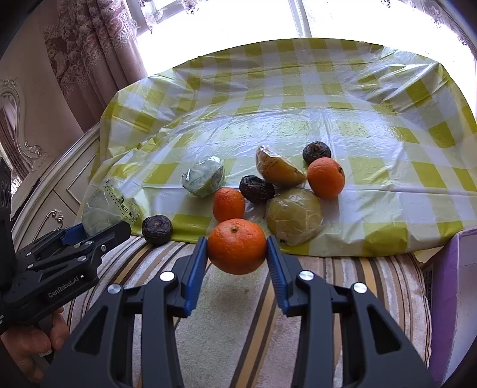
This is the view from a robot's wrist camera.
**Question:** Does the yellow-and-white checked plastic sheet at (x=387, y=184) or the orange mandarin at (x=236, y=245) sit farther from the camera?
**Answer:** The yellow-and-white checked plastic sheet lies farther out.

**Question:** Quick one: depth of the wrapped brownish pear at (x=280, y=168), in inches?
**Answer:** 6.8 inches or so.

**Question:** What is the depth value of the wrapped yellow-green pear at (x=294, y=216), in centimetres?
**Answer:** The wrapped yellow-green pear at (x=294, y=216) sits about 15.9 centimetres away.

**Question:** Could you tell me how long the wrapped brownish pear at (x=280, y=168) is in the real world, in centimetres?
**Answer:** About 5.4 centimetres.

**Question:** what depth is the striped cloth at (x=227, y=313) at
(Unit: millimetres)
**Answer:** It's about 115 millimetres away.

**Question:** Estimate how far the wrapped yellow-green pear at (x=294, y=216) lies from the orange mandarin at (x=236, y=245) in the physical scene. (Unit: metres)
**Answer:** Approximately 0.074 metres.

